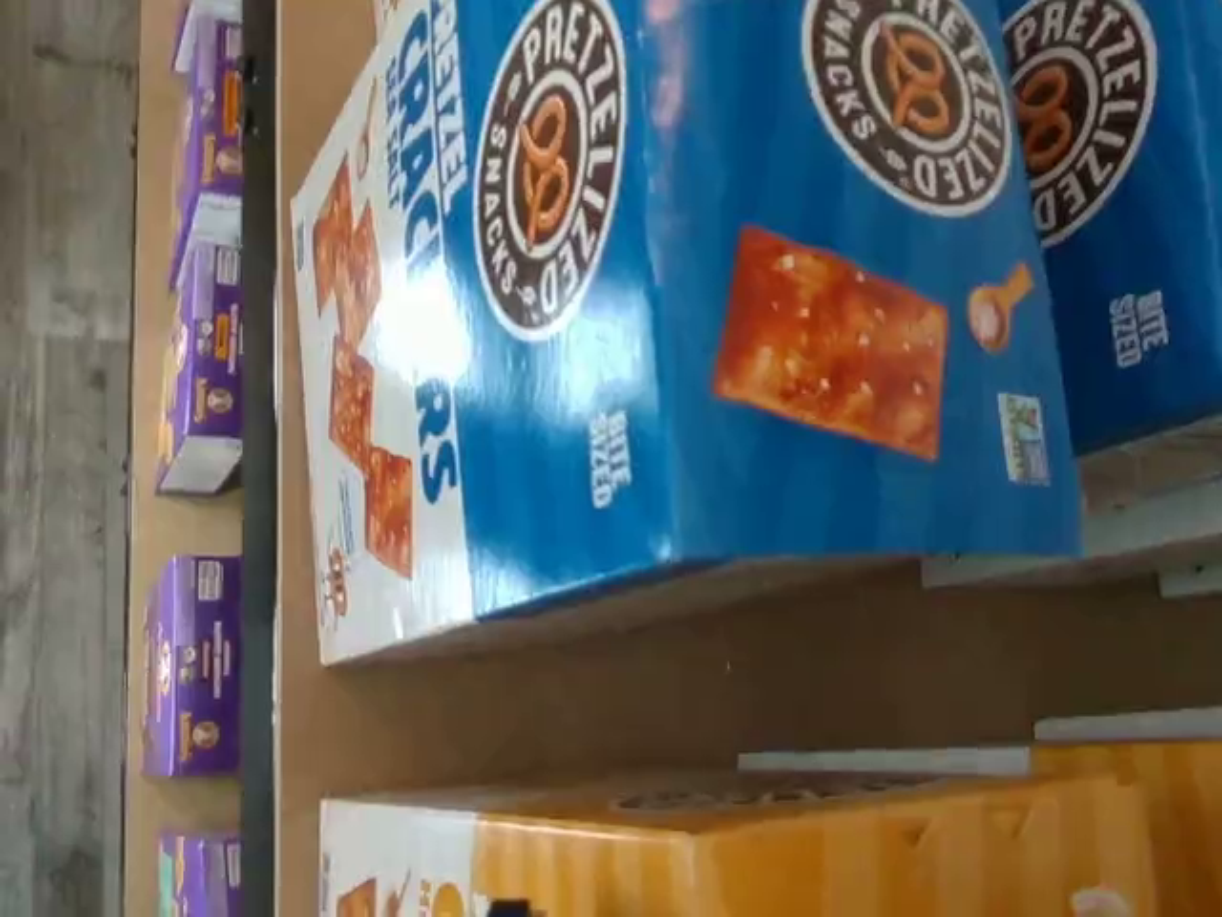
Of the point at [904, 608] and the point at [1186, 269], the point at [904, 608] is lower.
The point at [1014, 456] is 21.9 centimetres above the shelf.
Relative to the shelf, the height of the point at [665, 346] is 21.2 centimetres.
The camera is 33.7 centimetres above the shelf.
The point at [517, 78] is 17.0 centimetres above the shelf.
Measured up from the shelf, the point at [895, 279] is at 22.0 centimetres.
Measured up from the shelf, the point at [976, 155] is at 21.9 centimetres.
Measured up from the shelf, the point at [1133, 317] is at 19.4 centimetres.
